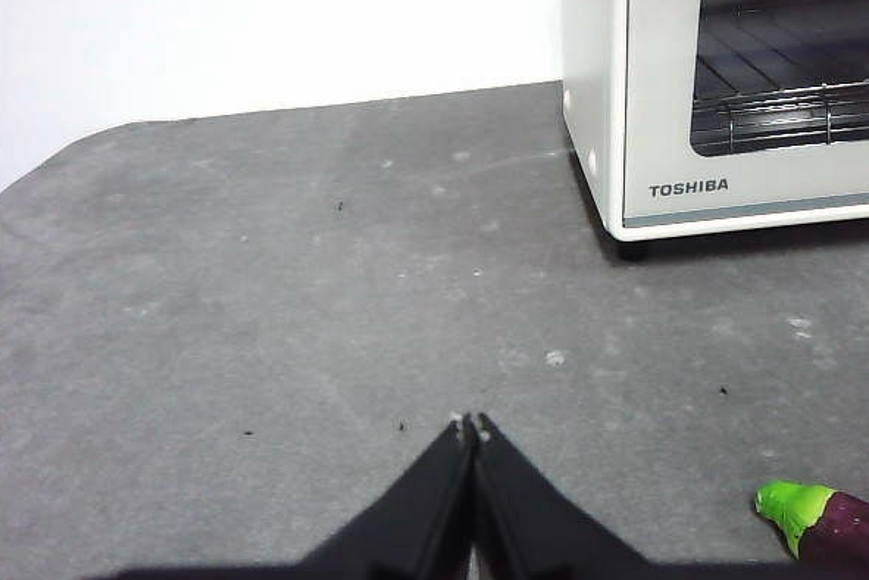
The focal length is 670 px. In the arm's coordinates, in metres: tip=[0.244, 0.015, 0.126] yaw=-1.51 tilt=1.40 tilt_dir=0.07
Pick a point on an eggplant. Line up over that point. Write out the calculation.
Eggplant: at (856, 535)
Spot straight below the gripper: below the picture
Offset right in the picture ≈ 0.109 m
Offset up in the picture ≈ 0.051 m
Picture right, in the arm's axes = (cos(yaw), sin(yaw)) = (cos(-1.51), sin(-1.51)) = (0.061, -0.998)
Picture up, in the arm's axes = (-sin(yaw), cos(yaw)) = (0.998, 0.061)
Move = offset right × picture right + offset up × picture up = 0.109 × (0.061, -0.998) + 0.051 × (0.998, 0.061) = (0.058, -0.106) m
Goal = tip + move = (0.244, 0.015) + (0.058, -0.106) = (0.302, -0.091) m
Length of the move = √(0.058² + (-0.106)²) = 0.121 m
Lined up already (within 0.02 m)? 0.121 ≥ 0.02, so no
